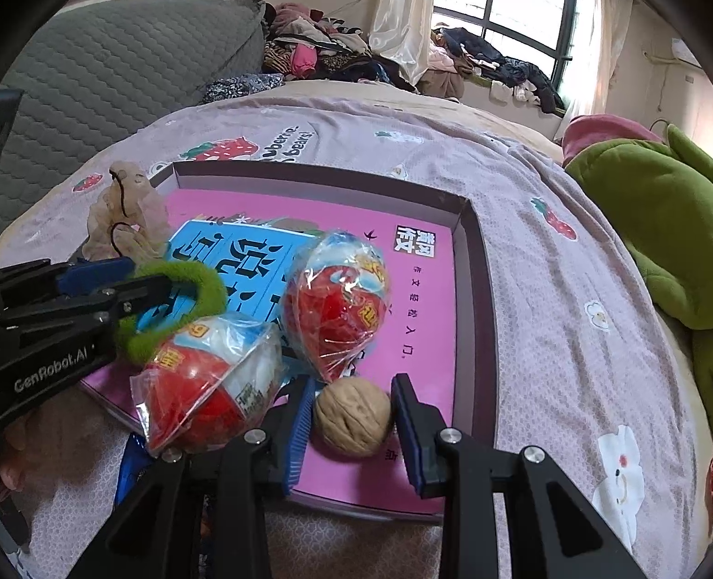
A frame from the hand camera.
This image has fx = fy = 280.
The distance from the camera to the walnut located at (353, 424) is 9 cm.
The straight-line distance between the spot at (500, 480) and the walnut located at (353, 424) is 6 cm.
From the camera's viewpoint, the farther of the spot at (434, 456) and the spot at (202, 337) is the spot at (202, 337).
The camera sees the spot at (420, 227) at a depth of 22 cm.
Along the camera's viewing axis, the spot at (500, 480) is 6 cm out.
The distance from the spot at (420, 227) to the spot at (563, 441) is 19 cm.
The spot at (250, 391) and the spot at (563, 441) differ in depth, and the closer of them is the spot at (250, 391).
